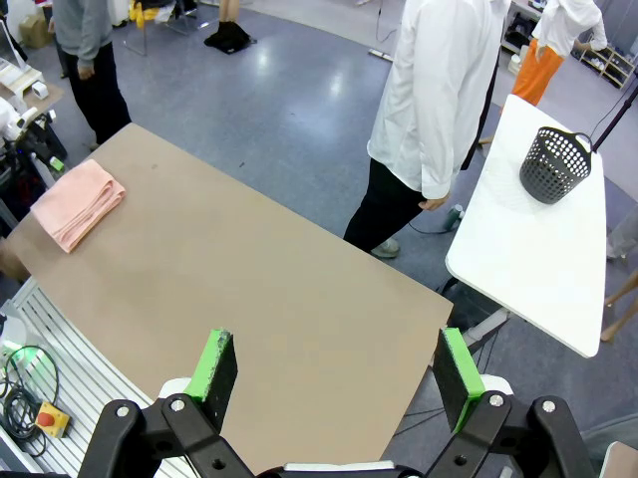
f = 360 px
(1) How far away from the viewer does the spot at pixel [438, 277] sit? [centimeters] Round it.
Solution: about 196 centimeters
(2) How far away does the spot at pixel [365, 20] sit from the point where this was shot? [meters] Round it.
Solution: about 3.55 meters
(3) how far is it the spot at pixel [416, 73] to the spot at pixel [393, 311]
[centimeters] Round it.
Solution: about 56 centimeters
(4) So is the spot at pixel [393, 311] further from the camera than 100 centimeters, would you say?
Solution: no
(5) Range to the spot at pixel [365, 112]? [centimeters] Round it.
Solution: about 260 centimeters
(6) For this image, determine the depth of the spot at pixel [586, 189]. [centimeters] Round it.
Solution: about 122 centimeters
